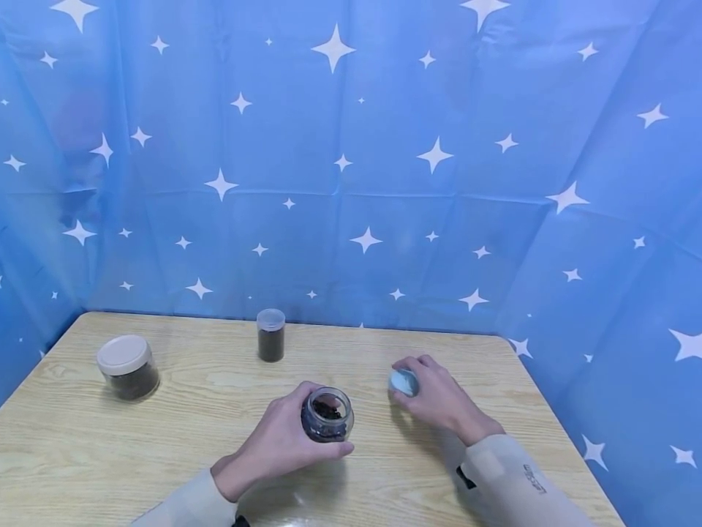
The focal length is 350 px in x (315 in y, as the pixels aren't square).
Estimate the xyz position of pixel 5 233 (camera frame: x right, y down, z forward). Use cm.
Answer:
(-61.3, -5.9, 52.5)

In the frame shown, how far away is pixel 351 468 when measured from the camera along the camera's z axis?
1.807 feet

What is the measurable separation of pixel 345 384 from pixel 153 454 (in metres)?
0.350

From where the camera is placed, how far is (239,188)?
0.601 meters

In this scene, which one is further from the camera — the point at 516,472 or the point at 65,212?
the point at 65,212

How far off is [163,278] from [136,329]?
0.476 feet

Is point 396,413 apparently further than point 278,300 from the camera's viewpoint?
No

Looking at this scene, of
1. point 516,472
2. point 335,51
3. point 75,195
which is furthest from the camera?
point 75,195

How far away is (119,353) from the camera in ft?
1.714

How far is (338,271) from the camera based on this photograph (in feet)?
2.422

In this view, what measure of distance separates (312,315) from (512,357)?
441mm

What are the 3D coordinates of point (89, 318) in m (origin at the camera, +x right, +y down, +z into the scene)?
(-0.600, 0.142, 0.711)

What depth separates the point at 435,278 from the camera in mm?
769

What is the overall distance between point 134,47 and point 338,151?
34.8 centimetres

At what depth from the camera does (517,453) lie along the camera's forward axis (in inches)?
18.71

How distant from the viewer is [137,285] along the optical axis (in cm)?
70.2

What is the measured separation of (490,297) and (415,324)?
0.170m

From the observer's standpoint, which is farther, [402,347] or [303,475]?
[402,347]

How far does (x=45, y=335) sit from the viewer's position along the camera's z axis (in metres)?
0.615

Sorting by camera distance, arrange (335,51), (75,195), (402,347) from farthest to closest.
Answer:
1. (402,347)
2. (75,195)
3. (335,51)

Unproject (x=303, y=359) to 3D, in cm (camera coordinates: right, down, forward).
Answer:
(-9.9, 22.4, 71.6)

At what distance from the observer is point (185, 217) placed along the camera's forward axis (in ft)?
2.042

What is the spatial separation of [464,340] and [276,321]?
0.443 meters
